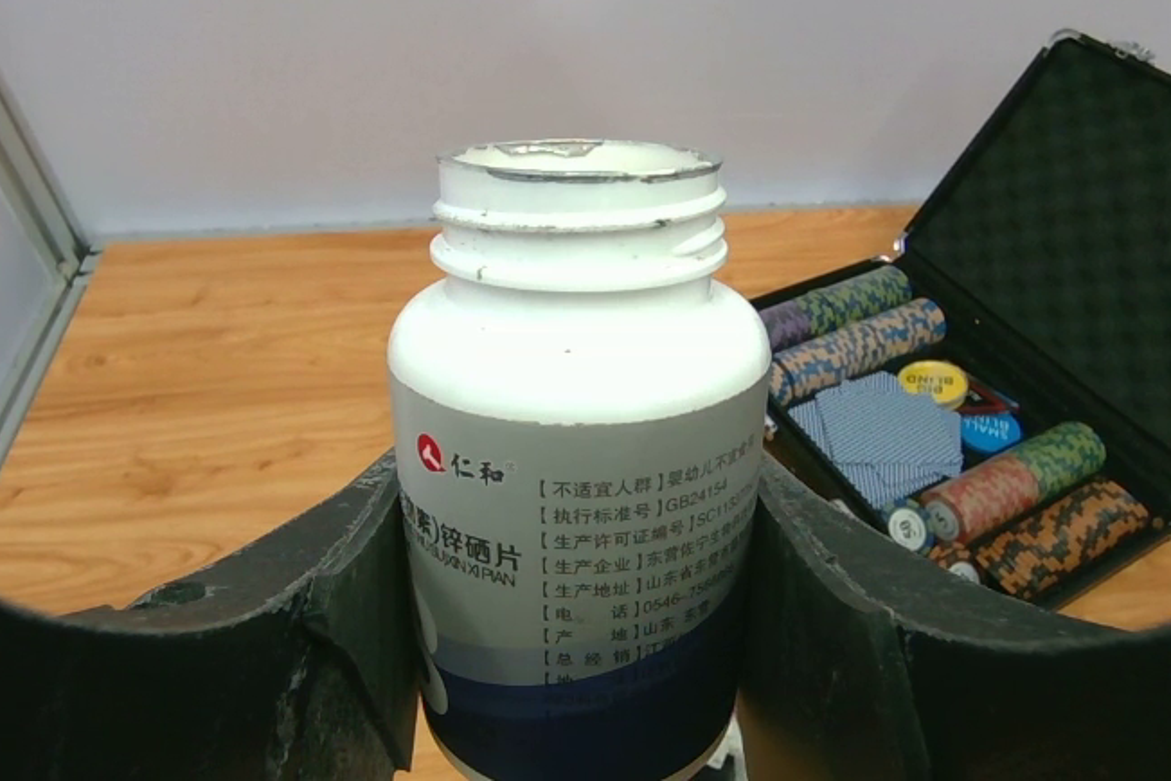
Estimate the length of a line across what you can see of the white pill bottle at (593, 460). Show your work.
Physical size ≈ 4.4 cm
Edge pixels: (398, 460), (759, 460)
Apparent size = 759 - 398 = 361 px
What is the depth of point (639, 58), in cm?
67.6
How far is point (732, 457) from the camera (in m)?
0.09
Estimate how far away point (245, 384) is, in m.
0.59
